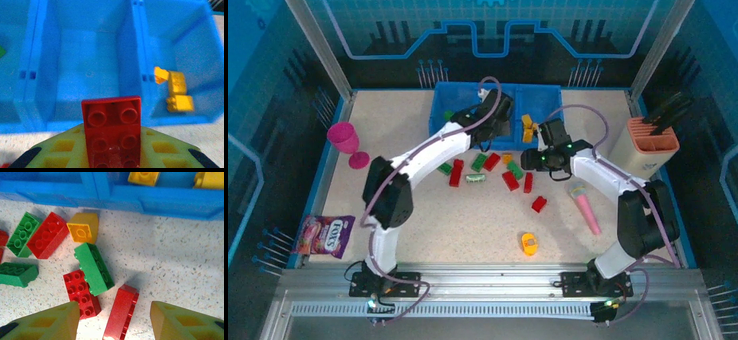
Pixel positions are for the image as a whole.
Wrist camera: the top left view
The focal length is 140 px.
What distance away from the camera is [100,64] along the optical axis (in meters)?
0.300

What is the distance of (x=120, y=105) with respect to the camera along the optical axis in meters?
0.069

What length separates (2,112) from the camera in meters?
0.236

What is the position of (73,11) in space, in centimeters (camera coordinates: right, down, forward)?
(-7.7, -14.3, 27.0)

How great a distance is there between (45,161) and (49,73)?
17.8 centimetres

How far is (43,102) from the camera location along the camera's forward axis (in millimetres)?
181

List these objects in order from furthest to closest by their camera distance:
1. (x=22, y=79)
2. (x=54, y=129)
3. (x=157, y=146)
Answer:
(x=54, y=129) > (x=22, y=79) > (x=157, y=146)

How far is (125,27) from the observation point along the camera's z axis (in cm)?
26.0

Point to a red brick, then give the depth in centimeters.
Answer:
(112, 122), 7.0 centimeters

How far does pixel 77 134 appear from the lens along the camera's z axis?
0.077 meters

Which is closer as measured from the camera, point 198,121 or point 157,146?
point 157,146

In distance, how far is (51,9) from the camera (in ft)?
0.713

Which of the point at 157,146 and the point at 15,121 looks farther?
the point at 15,121

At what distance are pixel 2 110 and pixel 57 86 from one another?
100 mm

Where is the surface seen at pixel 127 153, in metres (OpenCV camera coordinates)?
(0.008, 0.038, 0.073)

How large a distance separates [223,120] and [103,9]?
14.59 inches

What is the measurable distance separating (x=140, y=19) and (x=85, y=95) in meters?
0.171

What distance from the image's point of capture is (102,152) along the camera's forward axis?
0.227ft
